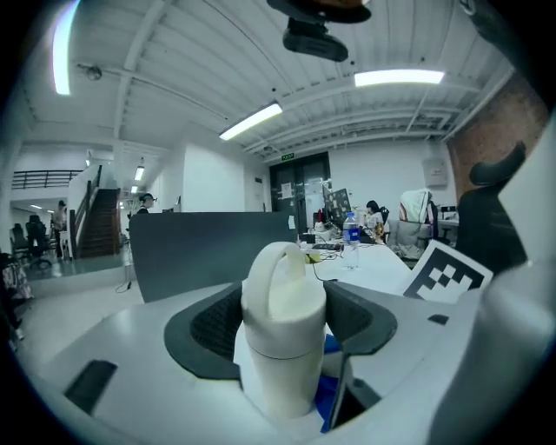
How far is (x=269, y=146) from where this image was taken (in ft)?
9.144

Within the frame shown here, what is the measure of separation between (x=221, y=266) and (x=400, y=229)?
1914 mm

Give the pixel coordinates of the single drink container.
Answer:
(280,348)

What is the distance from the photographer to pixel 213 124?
6.736ft

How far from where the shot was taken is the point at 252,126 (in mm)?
2331

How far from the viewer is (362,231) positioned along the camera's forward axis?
88.0 cm

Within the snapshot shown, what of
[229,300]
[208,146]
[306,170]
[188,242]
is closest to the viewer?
[229,300]

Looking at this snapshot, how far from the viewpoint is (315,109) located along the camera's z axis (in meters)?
1.913

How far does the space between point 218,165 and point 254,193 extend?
4.184 ft

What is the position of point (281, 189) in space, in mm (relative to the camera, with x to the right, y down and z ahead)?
(-7, -956, 4066)

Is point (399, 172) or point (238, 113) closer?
point (238, 113)

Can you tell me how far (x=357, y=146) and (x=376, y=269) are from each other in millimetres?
3396

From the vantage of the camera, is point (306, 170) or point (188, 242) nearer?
point (188, 242)

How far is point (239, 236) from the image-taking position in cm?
41.1

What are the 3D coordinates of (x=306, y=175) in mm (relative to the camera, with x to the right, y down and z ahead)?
(716, -1267, 3609)

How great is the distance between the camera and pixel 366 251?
2.184ft

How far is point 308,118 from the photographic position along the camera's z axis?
2156 mm

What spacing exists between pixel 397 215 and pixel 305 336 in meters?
3.536
